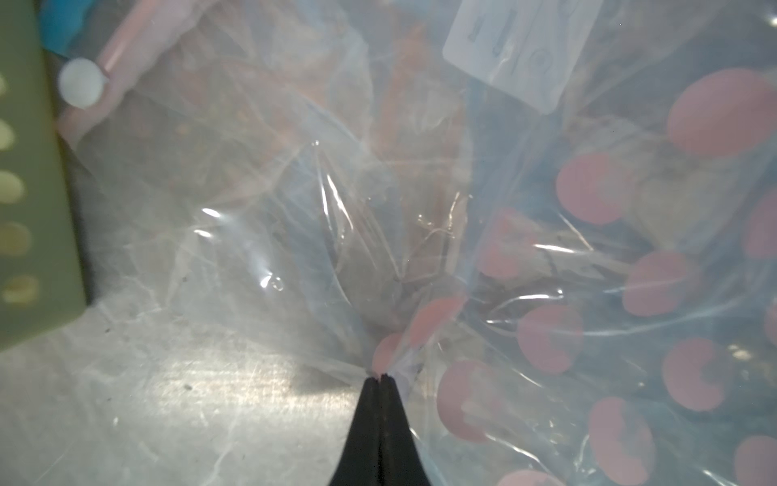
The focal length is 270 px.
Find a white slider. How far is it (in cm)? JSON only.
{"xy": [81, 88], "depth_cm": 10.0}
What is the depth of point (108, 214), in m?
0.104
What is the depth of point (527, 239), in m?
0.116
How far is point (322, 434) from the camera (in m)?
0.119
